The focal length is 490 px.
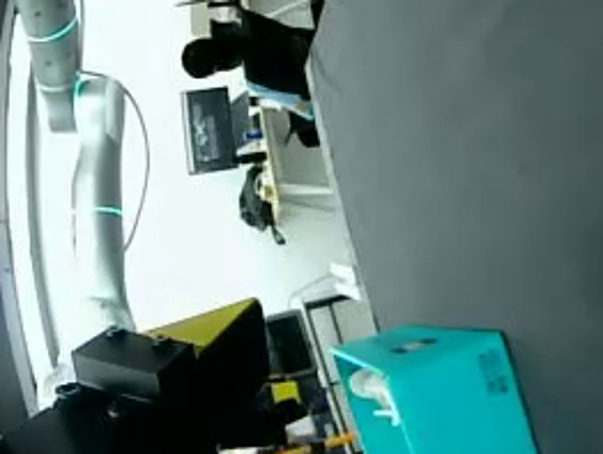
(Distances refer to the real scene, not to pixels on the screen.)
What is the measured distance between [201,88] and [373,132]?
2.855m

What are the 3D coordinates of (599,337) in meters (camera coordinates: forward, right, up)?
(0.337, 0.232, -0.102)

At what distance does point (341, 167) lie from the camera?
1.034 m

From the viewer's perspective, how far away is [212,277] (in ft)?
10.651

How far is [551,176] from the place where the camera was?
14.01 inches

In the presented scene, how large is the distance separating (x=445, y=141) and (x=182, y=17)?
342.4cm

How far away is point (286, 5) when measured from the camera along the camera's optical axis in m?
3.304

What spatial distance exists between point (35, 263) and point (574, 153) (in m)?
3.562

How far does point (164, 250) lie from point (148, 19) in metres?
1.701

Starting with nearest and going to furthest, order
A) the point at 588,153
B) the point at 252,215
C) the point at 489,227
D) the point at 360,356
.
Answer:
the point at 588,153 → the point at 489,227 → the point at 360,356 → the point at 252,215

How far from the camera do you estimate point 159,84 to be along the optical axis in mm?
3359

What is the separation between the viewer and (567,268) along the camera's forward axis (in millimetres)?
362

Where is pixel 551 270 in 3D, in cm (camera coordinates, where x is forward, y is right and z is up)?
(38.5, 21.3, -4.5)

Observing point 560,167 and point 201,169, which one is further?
point 201,169

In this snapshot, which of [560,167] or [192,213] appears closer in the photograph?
[560,167]

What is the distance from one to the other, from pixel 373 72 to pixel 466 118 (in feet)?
0.937

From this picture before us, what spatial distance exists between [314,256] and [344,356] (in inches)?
104.10

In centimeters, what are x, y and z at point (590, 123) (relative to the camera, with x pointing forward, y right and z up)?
(29.5, 20.3, 6.9)

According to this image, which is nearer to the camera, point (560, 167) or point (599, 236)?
point (599, 236)

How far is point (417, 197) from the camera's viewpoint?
2.154 feet

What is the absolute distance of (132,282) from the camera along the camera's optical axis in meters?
3.176

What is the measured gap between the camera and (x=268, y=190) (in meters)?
2.901

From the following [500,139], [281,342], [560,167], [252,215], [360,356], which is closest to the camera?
[560,167]
